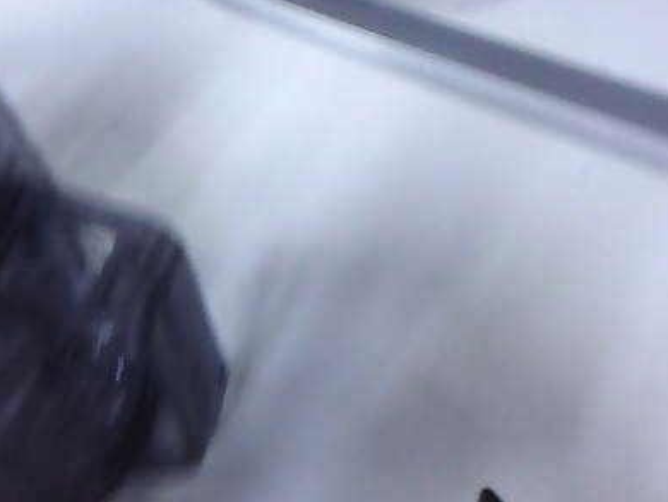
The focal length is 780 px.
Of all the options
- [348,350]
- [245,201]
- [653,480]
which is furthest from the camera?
[245,201]

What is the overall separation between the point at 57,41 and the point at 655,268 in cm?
21.9

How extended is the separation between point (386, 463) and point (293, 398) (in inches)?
1.09

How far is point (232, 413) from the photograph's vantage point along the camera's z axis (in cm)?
19.5

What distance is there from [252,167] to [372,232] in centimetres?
4.6

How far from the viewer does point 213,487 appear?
0.19m

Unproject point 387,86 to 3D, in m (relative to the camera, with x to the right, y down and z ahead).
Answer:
(0.018, -0.053, 0.250)

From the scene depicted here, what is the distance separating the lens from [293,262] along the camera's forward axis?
21.8 cm

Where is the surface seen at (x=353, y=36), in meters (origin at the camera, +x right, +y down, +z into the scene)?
(0.007, -0.071, 0.256)

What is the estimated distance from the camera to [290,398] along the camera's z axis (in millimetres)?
196

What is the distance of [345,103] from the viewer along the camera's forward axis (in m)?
0.25

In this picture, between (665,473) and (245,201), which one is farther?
(245,201)

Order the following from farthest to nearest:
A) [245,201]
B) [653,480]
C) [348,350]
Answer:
[245,201]
[348,350]
[653,480]

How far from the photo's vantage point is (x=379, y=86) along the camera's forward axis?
0.822 ft

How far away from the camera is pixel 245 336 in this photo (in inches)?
8.13

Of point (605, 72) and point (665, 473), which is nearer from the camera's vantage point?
point (665, 473)

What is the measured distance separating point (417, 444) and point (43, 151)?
0.15m

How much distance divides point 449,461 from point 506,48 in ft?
0.43

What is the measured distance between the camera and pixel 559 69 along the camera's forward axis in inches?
9.29

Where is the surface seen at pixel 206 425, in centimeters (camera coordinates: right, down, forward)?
(-3.0, 4.0, 18.3)

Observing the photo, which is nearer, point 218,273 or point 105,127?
point 218,273

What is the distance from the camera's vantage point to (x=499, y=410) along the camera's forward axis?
188 mm

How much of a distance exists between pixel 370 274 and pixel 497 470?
59 millimetres
